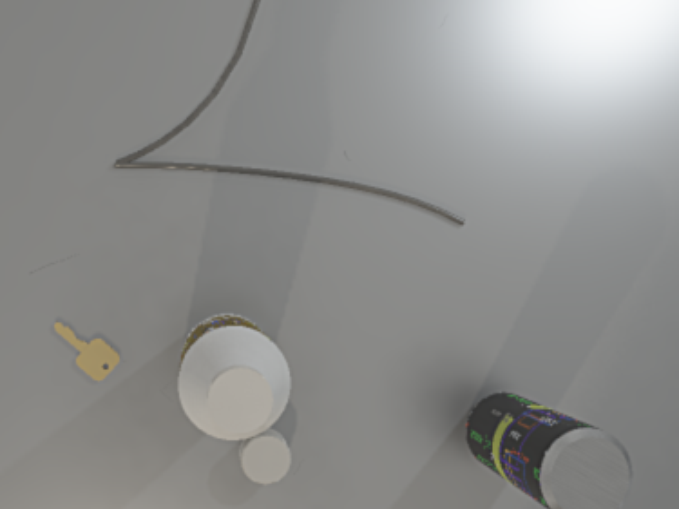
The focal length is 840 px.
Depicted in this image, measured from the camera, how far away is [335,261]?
56.6 centimetres

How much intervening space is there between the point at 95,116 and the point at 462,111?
0.25m

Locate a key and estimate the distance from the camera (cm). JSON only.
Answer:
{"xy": [91, 354], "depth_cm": 53.4}

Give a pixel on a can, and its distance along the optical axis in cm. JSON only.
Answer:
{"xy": [551, 457], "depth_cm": 45.1}

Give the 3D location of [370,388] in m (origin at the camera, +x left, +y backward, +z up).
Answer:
(-0.021, -0.569, -0.091)

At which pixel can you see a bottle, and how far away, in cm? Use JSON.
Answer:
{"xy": [234, 386], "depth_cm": 38.2}

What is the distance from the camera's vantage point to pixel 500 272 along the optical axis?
1.923ft

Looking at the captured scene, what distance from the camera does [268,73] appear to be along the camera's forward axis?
560 mm

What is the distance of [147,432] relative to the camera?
54.4 centimetres

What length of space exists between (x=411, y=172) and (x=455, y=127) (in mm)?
44

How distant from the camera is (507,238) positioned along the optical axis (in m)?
0.59

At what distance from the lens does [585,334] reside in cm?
59.6

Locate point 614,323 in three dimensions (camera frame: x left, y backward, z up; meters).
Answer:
(-0.195, -0.600, -0.049)

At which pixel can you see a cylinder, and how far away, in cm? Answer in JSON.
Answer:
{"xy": [265, 457], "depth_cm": 53.3}

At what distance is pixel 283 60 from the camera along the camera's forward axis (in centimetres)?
56.1

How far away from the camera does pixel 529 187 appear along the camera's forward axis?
59.0cm
